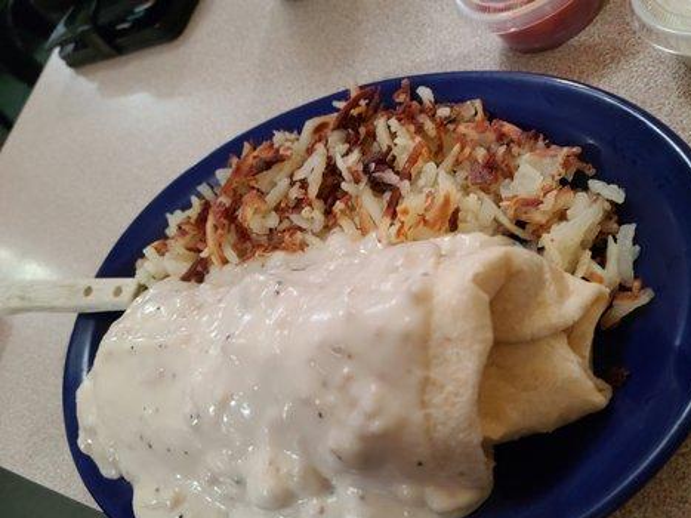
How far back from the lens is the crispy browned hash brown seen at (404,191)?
Roughly 50.6 centimeters from the viewpoint.
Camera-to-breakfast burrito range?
Close to 42.0 centimeters.
